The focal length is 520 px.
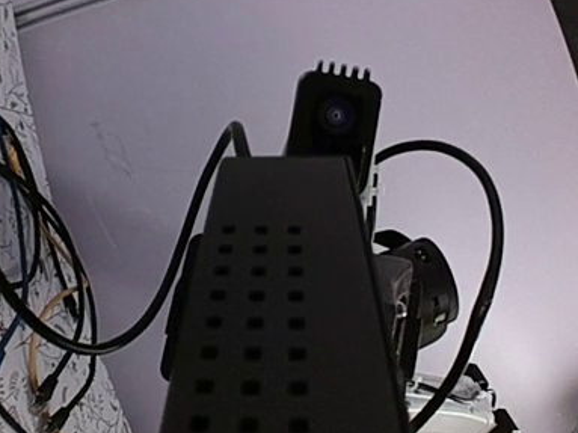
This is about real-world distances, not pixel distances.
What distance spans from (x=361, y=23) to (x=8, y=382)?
707 millimetres

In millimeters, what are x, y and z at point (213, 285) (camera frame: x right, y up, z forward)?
(-11, -10, 73)

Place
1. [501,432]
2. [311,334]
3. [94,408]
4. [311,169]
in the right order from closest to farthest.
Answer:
1. [311,334]
2. [311,169]
3. [501,432]
4. [94,408]

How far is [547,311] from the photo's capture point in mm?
837

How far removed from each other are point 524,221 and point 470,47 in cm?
31.5

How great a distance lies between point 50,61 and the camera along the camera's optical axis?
0.717 metres

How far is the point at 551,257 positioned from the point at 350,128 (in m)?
0.775

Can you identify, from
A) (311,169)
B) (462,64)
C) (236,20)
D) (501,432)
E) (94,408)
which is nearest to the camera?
(311,169)

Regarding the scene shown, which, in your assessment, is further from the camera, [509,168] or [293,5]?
[509,168]

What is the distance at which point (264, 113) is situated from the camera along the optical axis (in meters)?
0.764

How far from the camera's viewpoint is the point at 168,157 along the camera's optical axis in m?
0.745

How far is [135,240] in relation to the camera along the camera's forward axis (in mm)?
739

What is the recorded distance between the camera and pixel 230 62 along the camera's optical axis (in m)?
0.756

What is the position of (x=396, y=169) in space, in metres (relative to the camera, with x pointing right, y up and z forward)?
(0.170, 0.073, 0.800)

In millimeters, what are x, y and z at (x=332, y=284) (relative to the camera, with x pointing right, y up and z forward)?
(6, -10, 74)

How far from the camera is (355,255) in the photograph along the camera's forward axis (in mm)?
79

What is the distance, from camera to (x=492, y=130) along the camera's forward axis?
0.822 m

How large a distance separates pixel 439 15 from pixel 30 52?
26.82 inches

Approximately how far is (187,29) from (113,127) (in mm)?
190

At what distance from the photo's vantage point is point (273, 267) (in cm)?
7.6

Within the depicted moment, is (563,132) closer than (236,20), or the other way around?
(236,20)

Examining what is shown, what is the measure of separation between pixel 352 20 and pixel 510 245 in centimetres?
46.3

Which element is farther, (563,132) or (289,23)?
(563,132)
